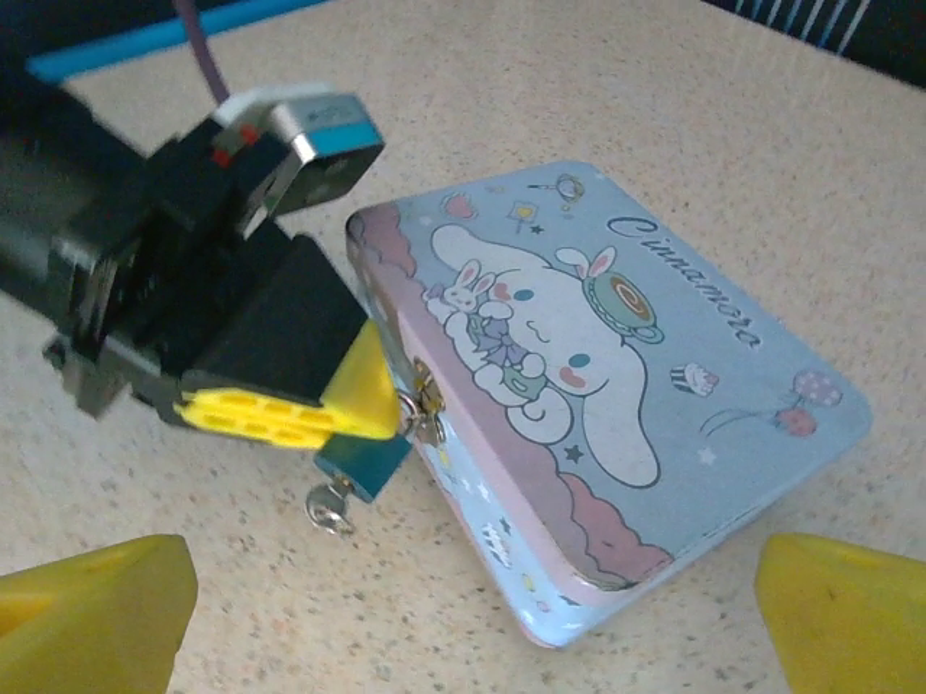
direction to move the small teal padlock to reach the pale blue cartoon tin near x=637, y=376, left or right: right
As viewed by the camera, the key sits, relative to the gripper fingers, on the left.
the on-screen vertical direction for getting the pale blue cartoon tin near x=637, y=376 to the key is down
